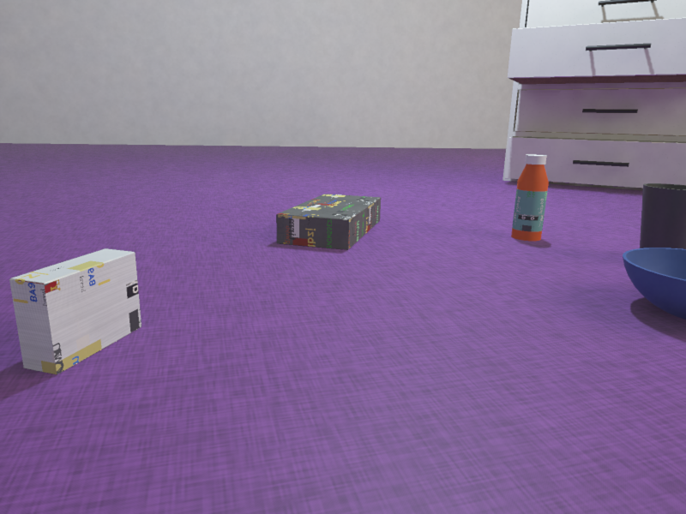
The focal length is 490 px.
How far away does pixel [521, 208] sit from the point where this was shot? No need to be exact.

77 cm.

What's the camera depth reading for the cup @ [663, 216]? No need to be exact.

63 cm.

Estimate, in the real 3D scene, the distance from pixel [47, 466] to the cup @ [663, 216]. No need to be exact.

69 cm.

